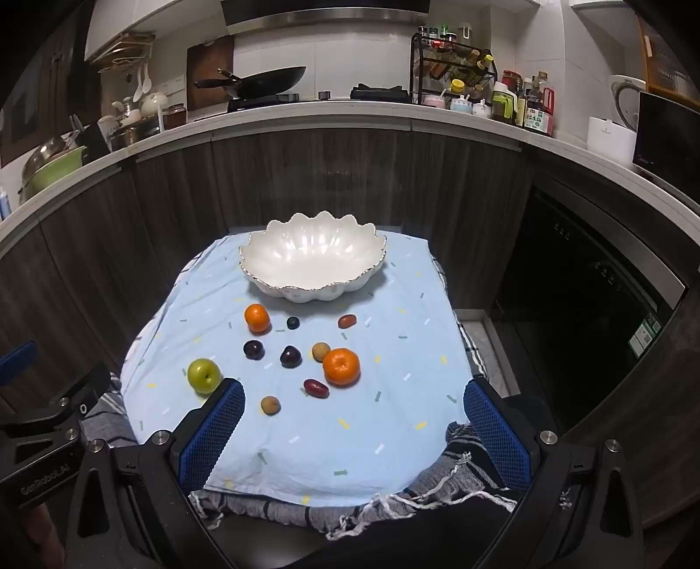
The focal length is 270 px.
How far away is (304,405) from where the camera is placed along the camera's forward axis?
31.7cm

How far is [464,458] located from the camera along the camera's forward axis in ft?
0.673

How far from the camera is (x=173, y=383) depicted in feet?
1.052

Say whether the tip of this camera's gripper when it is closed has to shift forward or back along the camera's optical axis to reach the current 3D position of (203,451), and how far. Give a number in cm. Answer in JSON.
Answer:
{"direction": "back", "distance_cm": 6.4}

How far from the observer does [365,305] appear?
1.528 feet

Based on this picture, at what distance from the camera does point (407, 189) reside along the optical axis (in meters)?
0.744

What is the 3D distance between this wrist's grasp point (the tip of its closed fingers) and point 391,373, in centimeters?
24.0

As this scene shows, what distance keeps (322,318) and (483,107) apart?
983mm

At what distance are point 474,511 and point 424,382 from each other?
0.639 feet

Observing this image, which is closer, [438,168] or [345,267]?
[345,267]

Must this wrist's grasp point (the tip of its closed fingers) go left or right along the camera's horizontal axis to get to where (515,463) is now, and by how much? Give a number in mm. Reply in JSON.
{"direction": "right", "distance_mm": 49}

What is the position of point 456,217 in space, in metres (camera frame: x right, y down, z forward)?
(0.330, -0.268, 0.791)

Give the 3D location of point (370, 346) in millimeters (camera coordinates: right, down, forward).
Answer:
(24, 67, 395)

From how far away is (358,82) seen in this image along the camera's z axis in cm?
93.1

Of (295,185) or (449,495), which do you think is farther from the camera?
(295,185)

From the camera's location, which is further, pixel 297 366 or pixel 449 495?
pixel 297 366

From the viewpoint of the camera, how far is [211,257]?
1.899 ft

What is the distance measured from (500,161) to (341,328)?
0.698 metres

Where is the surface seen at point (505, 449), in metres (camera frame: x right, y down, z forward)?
(0.050, 0.049, 0.068)

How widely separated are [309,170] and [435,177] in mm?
366

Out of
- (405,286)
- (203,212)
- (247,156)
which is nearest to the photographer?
(405,286)

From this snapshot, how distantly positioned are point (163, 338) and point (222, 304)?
131 millimetres

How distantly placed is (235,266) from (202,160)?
0.438m

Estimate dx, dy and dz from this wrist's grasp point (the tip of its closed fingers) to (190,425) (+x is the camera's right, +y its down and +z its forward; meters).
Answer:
(-0.053, 0.003, -0.061)

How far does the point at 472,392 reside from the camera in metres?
0.100

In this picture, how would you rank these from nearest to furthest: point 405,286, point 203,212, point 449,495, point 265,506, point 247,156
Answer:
1. point 449,495
2. point 265,506
3. point 405,286
4. point 247,156
5. point 203,212

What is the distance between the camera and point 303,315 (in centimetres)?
44.6
